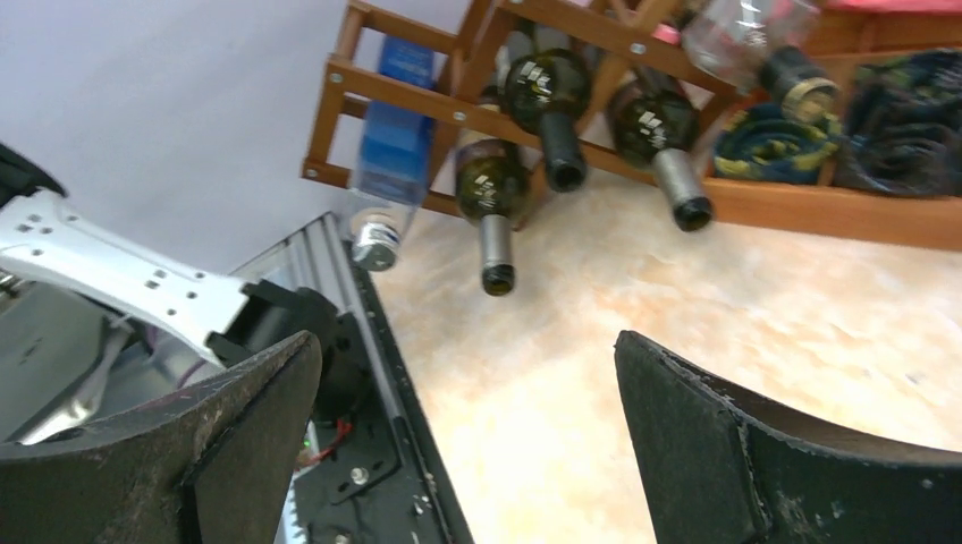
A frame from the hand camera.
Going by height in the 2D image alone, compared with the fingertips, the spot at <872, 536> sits lower.
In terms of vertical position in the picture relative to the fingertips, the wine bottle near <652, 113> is further up.
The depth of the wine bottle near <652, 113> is 40.3 centimetres.
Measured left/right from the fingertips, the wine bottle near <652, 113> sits 14.6 centimetres right.
